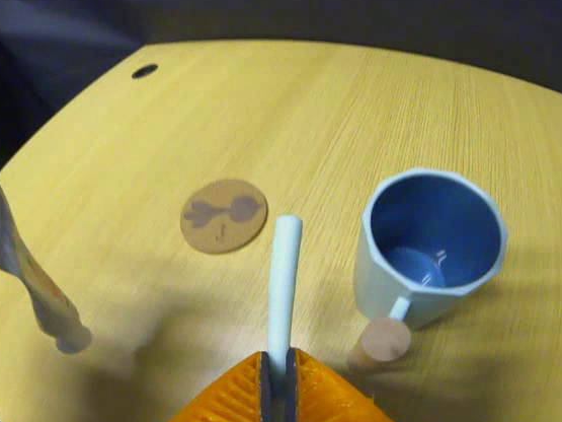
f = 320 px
Which edge of the photo, left or right, is the cup nearer to? Answer: Right
To get the cup centred in the shot as soon as possible, should the camera turn right or left? Answer: Right
